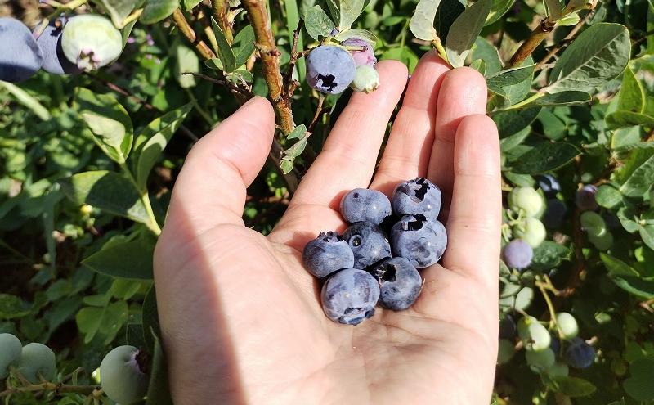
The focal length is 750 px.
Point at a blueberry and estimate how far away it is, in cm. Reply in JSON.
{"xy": [91, 41], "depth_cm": 18.2}
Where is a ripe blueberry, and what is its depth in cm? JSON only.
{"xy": [350, 296], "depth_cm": 21.9}
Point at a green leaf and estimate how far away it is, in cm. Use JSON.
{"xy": [105, 193], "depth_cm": 24.8}
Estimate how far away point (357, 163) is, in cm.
26.4
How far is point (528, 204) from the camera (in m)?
0.270
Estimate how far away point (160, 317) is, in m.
0.207
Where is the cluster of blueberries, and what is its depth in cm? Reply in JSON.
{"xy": [373, 251], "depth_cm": 23.7}
